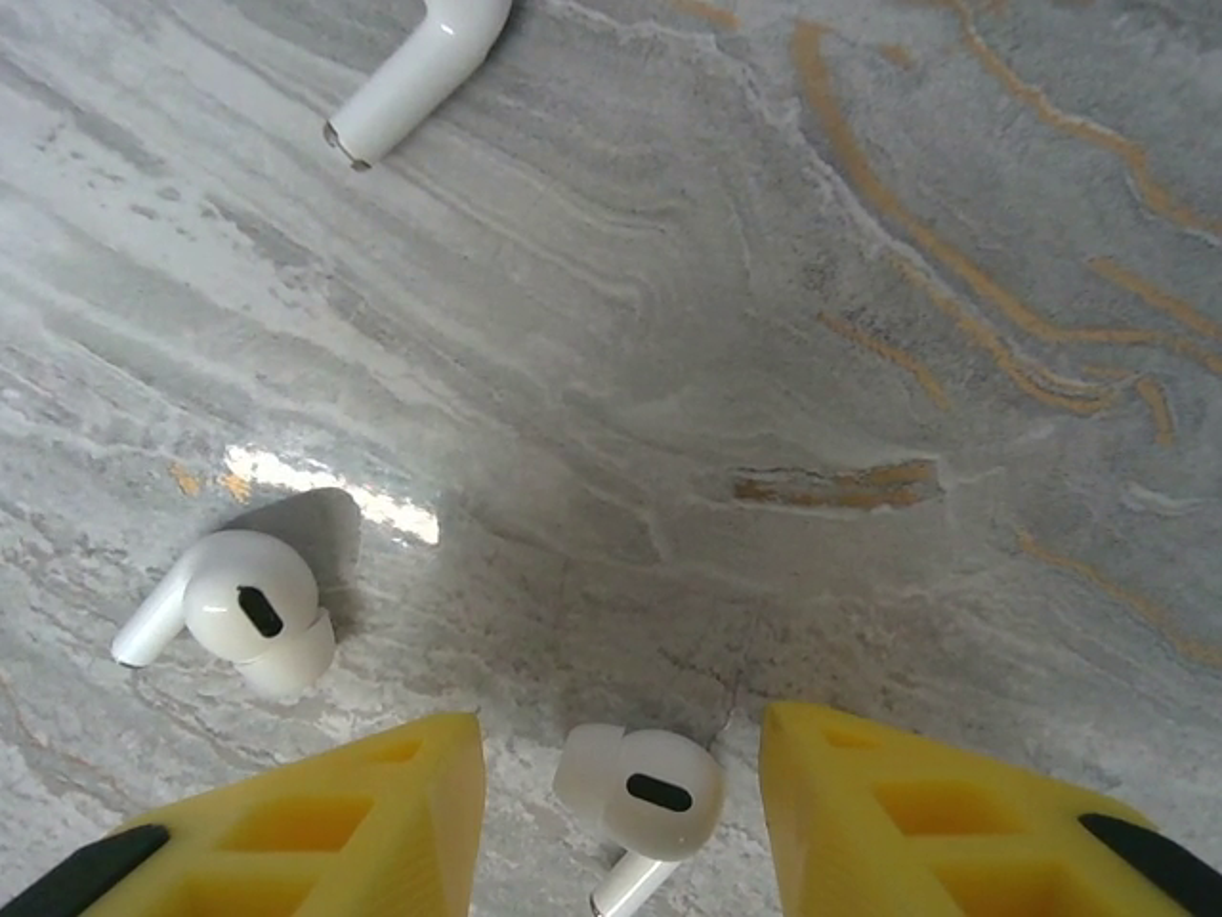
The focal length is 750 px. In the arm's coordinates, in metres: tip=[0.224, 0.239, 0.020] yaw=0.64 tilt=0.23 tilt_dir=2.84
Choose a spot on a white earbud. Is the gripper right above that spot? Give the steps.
White earbud: pixel (239, 591)
Going straight down, the gripper lands at: (629, 703)
Error right in the picture: about -0.044 m
Error up in the picture: about 0.021 m
Picture right, in the arm's axes = (cos(yaw), sin(yaw)) = (cos(0.64), sin(0.64)) = (0.802, 0.597)
Picture up, in the arm's axes = (-sin(yaw), cos(yaw)) = (-0.597, 0.802)
Move = error right * picture right + error up * picture up = -0.044 * (0.802, 0.597) + 0.021 * (-0.597, 0.802) = (-0.048, -0.009) m
New position = tip + move = (0.224, 0.239) + (-0.048, -0.009) = (0.176, 0.230) m
Length of the move = sqrt((-0.048)^2 + (-0.009)^2) = 0.049 m
Lined up (within 0.02 m)? 0.049 >= 0.02, so no
